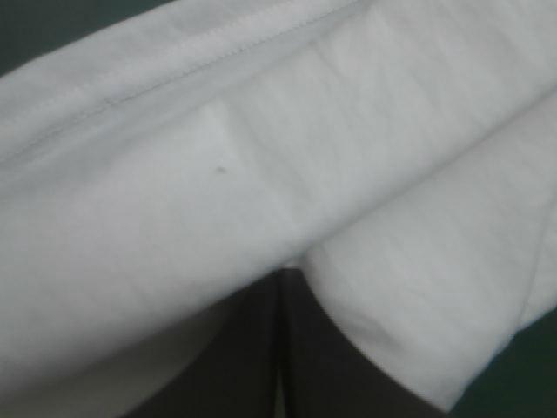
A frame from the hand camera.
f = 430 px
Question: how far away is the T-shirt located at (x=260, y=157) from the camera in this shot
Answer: 4.0 inches

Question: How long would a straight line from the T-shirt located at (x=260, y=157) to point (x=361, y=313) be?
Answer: 2.0 inches

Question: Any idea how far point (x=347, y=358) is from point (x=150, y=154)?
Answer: 2.3 inches

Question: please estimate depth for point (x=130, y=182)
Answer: 3.7 inches

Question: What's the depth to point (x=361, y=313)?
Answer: 4.6 inches

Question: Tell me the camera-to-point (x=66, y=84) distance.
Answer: 4.2 inches

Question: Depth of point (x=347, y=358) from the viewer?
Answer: 2.9 inches

